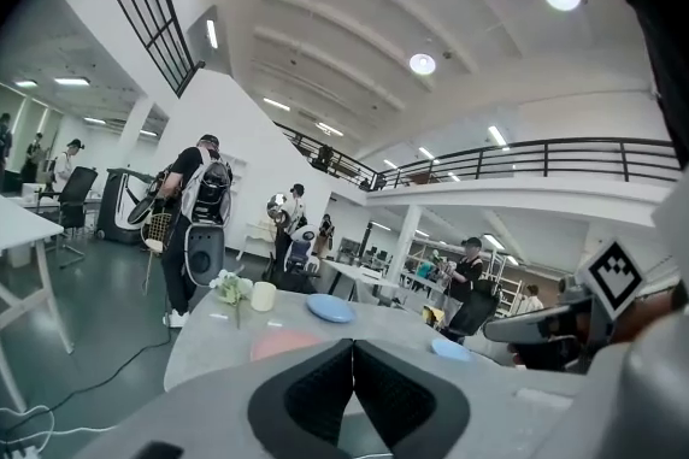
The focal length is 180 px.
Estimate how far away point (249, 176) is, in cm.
323.3
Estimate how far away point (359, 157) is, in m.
7.88
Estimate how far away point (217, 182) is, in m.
1.07
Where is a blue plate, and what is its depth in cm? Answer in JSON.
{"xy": [329, 307], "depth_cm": 87.6}
